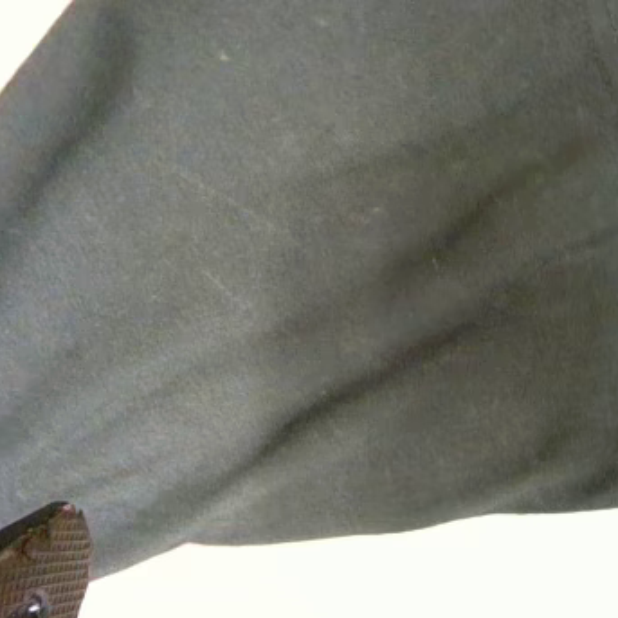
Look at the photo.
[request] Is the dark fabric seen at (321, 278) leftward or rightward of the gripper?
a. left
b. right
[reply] a.
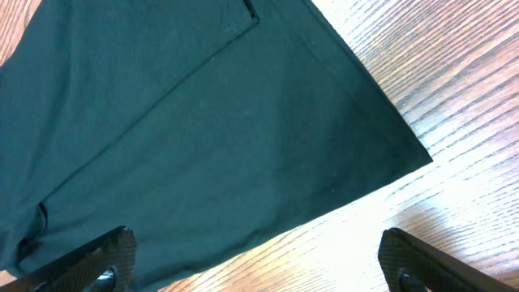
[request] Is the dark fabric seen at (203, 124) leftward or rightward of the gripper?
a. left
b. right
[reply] a.
